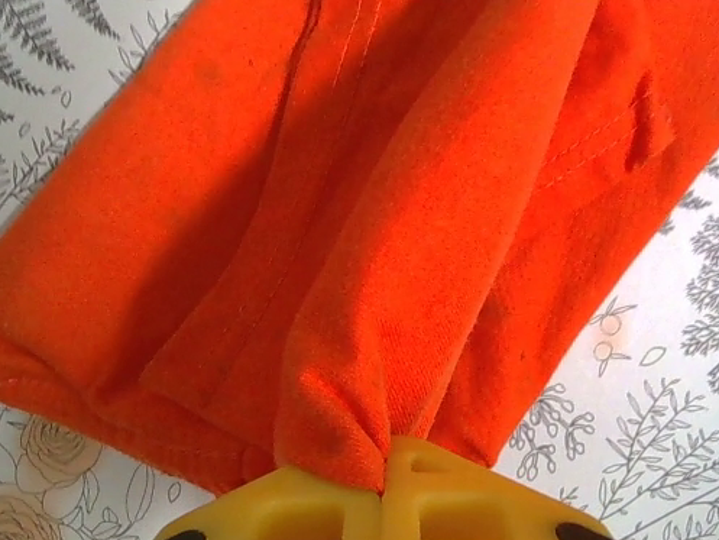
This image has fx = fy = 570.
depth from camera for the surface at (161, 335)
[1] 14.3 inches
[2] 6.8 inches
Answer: 2
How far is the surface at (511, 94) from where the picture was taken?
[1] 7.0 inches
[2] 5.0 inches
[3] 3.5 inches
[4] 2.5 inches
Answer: 2
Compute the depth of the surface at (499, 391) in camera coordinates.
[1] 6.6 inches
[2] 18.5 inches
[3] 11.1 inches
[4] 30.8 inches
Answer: 1
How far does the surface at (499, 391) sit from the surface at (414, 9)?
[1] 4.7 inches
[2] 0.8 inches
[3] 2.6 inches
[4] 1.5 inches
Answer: 1
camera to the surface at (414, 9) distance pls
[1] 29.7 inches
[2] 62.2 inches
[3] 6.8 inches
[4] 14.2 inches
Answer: 3
